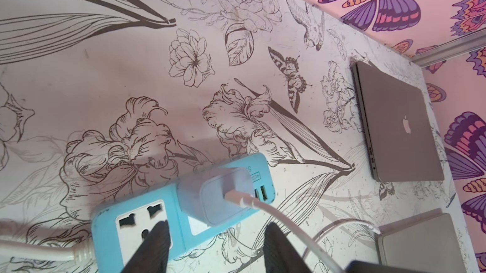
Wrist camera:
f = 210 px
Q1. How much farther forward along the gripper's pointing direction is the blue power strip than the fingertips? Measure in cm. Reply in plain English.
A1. I'd say 4.6 cm.

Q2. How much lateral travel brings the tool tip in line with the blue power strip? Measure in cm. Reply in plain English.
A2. From here, 2.2 cm to the left.

